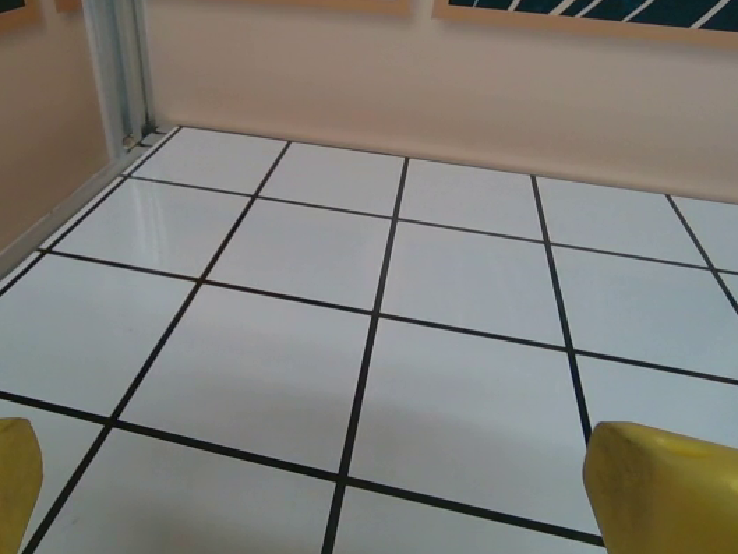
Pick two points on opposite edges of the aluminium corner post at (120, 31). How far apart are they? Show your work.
Actual size ≈ 4.9 cm
Edge pixels: (88, 35), (144, 29)
Apparent size = sqrt((144 - 88)^2 + (35 - 29)^2) = 56 px
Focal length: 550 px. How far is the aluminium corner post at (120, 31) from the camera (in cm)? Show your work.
Distance = focal length * actual size / apparent size = 550 * 4.9 / 56 = 48.1 cm
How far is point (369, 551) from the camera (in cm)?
19.3
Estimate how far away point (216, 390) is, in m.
0.250
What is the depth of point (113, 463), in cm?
21.7
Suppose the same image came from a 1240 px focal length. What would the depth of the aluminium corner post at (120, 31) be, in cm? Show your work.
Distance = focal length * actual size / apparent size = 1240 * 4.9 / 56 = 108.5 cm
